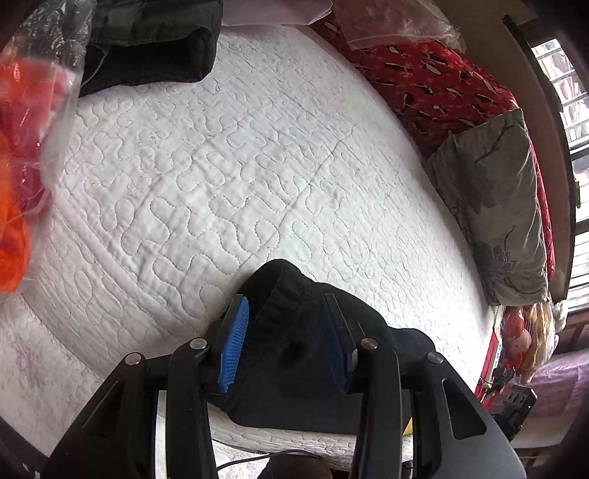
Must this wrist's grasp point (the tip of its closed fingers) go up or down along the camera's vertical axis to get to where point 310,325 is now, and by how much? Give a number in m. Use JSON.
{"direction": "down", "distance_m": 0.024}

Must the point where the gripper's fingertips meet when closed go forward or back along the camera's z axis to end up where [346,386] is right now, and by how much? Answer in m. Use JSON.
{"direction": "back", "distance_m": 0.064}

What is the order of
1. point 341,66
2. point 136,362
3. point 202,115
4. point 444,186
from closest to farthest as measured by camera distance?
point 136,362, point 202,115, point 341,66, point 444,186

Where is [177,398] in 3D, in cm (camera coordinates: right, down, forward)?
(-3.1, 4.5, 4.9)

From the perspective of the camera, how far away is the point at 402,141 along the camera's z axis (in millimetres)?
362

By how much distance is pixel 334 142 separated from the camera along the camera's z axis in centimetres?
25.5

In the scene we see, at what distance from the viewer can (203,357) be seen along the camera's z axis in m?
0.07

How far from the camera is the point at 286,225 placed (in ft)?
0.65

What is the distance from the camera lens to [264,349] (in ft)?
0.47

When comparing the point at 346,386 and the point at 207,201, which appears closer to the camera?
the point at 346,386

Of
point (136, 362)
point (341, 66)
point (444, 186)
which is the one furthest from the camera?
point (444, 186)

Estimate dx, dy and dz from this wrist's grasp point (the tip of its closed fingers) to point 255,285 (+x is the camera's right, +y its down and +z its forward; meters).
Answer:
(-0.020, -0.005, 0.026)

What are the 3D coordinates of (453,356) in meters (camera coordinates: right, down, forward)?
(0.367, 0.246, 0.343)

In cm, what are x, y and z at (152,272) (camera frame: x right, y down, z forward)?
(-9.3, 2.1, 14.1)

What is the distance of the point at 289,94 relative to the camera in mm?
237

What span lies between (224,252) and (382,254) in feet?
0.61

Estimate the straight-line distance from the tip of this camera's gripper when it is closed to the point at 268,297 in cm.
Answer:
1.9

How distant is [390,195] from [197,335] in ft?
0.95

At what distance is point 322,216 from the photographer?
22.1 centimetres

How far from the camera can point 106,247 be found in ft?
0.42

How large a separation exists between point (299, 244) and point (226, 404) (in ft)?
0.48

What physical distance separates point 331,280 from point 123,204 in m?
0.19

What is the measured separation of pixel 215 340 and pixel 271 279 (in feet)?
0.26

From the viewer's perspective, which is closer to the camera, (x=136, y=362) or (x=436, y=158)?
(x=136, y=362)

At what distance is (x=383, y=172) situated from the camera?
29.4 centimetres

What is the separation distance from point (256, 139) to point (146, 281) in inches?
6.18

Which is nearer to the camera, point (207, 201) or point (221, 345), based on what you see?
point (221, 345)
